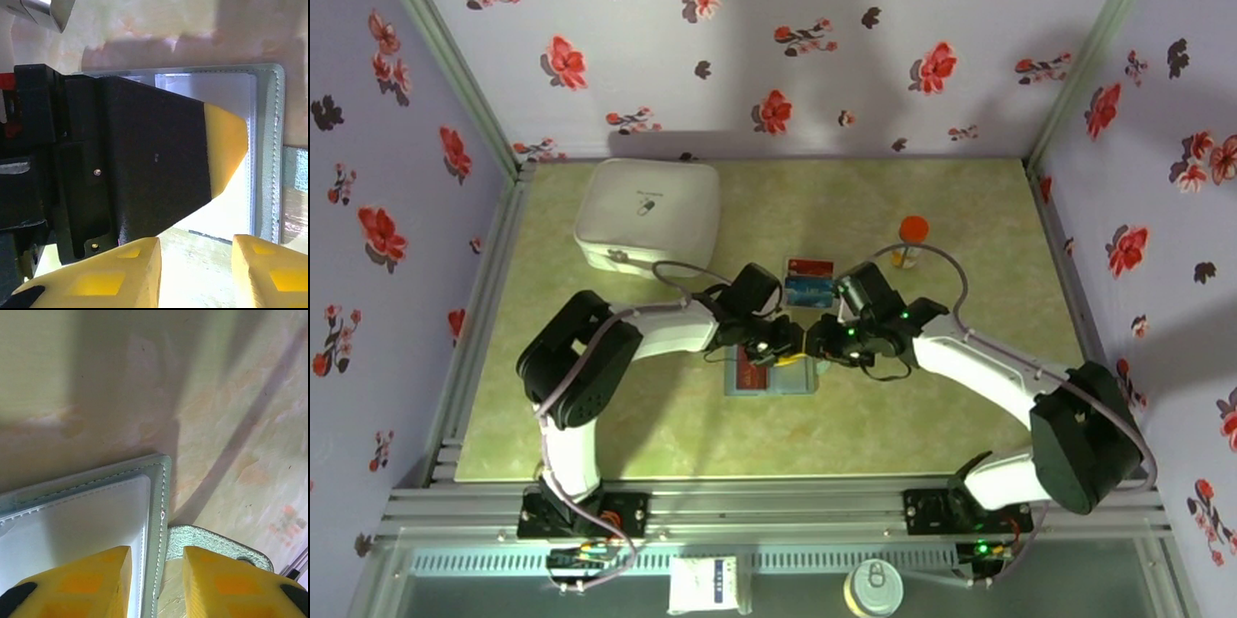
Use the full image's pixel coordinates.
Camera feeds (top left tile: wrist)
[request] Tell me if the card holder at <267, 139> is further right than the fingers.
[reply] yes
[request] With 4 cm more along my pointing direction, would I still be short of the card holder at <267, 139>?
[reply] yes
